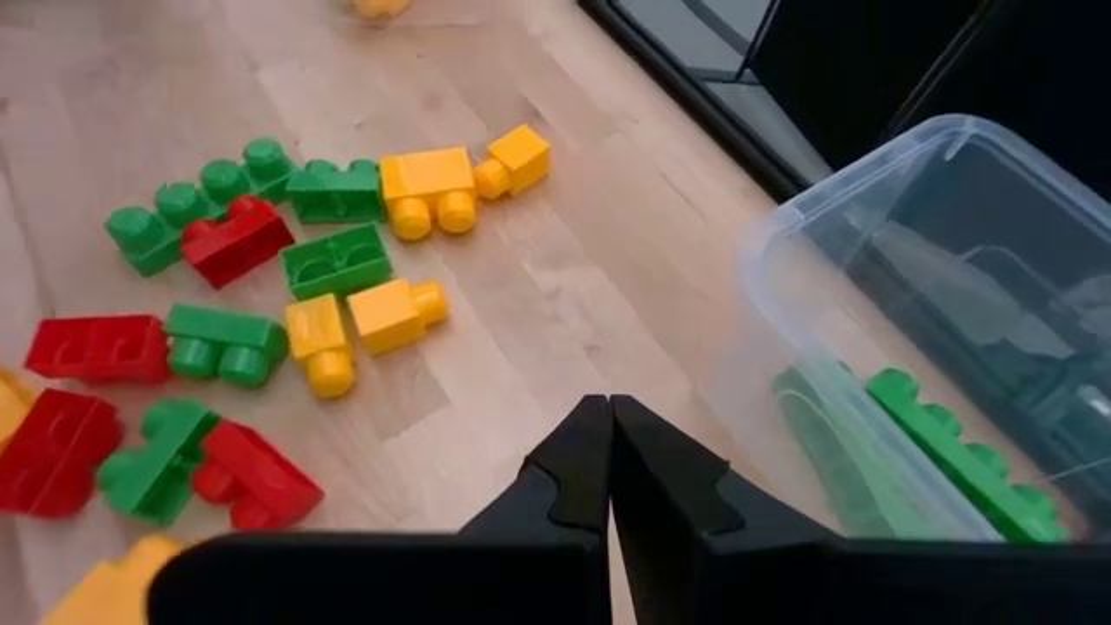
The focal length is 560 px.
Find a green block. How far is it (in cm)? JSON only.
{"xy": [144, 474], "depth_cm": 29.4}
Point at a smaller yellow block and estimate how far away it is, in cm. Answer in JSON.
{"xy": [394, 309], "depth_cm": 35.0}
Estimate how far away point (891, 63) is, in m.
1.291
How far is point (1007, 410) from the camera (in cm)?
35.3
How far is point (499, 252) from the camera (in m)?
0.411
